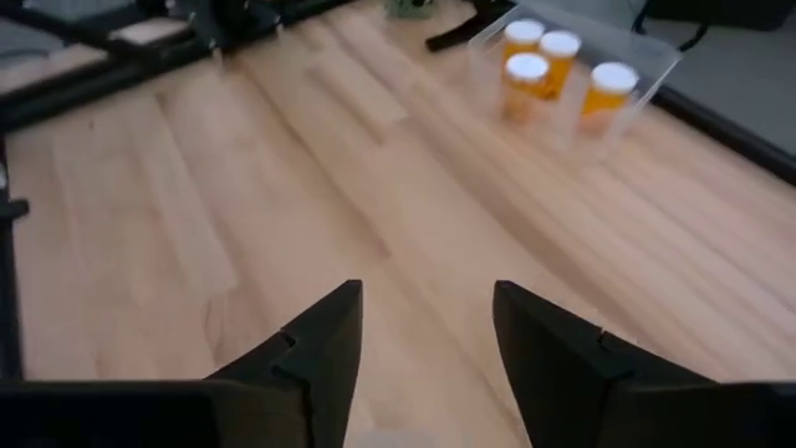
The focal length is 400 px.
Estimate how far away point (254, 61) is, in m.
0.633
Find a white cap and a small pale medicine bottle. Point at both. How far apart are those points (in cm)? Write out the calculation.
White cap: at (560, 44), depth ≈ 47.6 cm
Small pale medicine bottle: at (526, 66), depth ≈ 46.0 cm
Offset in the image plane ≈ 5.6 cm
Depth offset = 47.6 - 46.0 = 1.6 cm
Straight-line distance = √(offset in the image plane² + depth offset²) = √(5.6² + 1.6²) = 5.8 cm
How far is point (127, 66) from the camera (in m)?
0.622
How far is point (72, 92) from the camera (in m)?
0.591
